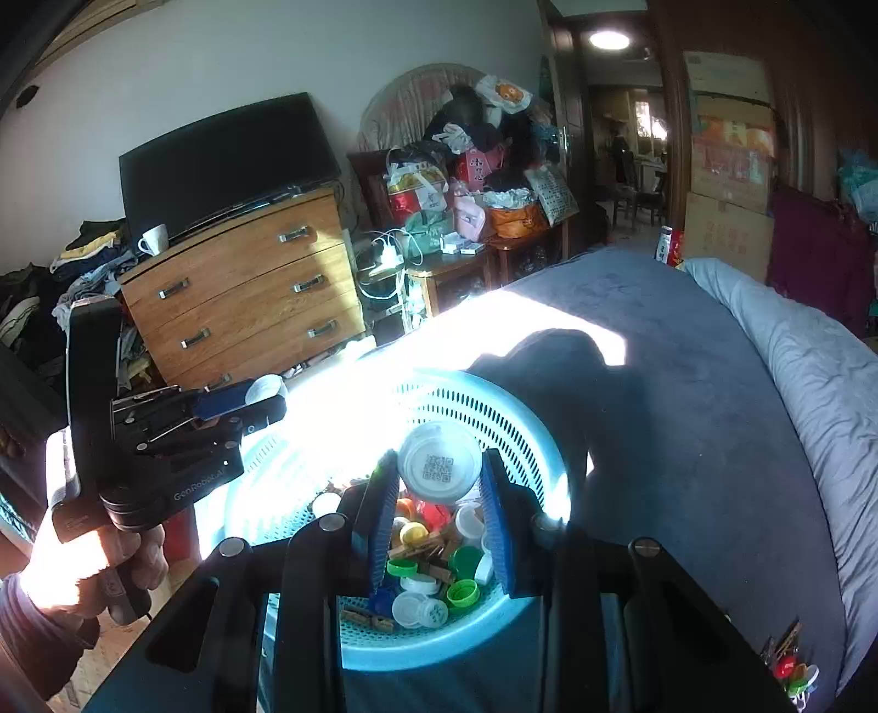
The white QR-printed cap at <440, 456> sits 4.6 in from the camera.
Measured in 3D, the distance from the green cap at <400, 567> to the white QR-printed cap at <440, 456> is 9.0 in.
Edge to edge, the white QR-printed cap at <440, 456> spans 1.1 in.
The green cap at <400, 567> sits 11.1 in from the camera.
